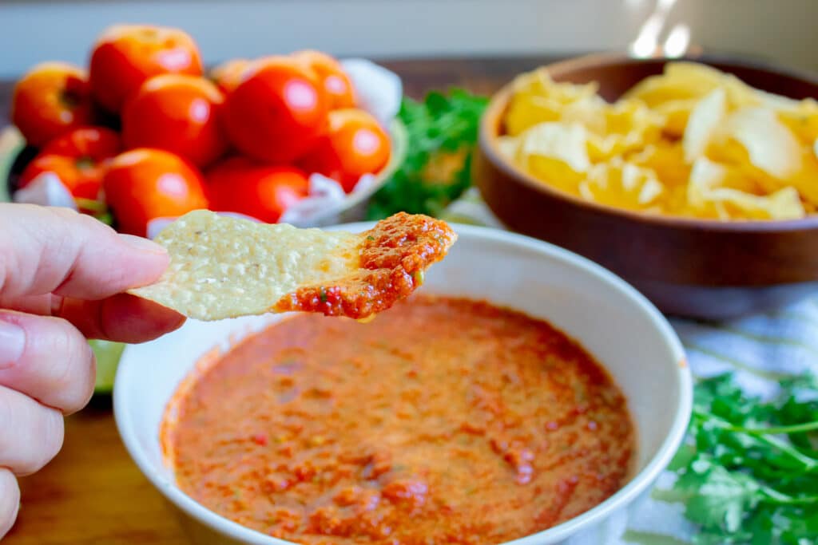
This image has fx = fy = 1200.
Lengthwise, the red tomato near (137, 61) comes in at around 5.6 cm.
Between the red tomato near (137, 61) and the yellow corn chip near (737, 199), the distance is 29.9 cm.
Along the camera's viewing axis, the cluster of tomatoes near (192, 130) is 57.6 cm out.
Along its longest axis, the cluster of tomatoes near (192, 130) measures 18.2 cm.
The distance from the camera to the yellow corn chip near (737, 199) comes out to 50.5 cm.
